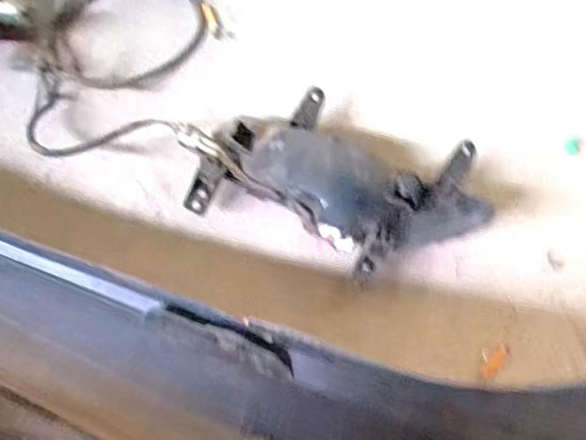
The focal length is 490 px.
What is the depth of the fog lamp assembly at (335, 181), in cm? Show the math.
Edge pixels: (180, 128), (476, 230)
Real size ≈ 30.6 cm
Size in the image = sqrt((476 - 180)^2 + (230 - 128)^2) = 313 px
Distance from the camera = focal length * real size / size in the image = 490 * 30.6 / 313 = 47.9 cm
